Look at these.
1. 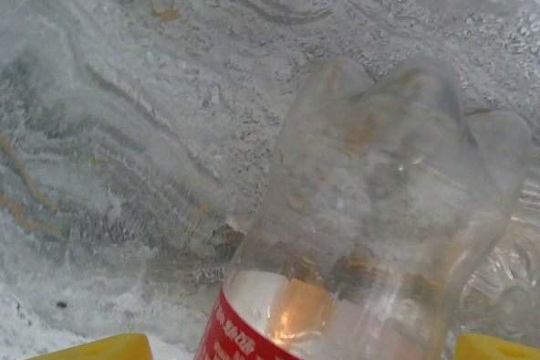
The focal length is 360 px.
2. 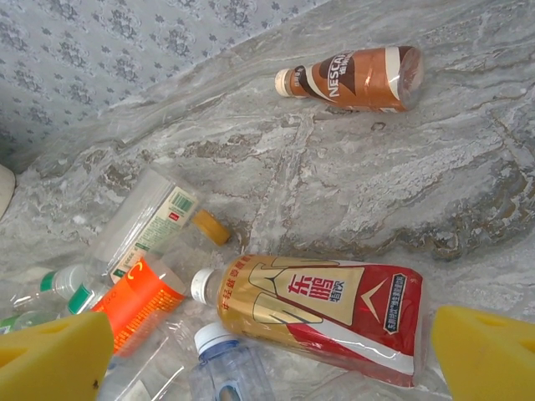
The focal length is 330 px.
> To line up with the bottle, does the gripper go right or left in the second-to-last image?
Right.
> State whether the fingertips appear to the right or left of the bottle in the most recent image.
Left.
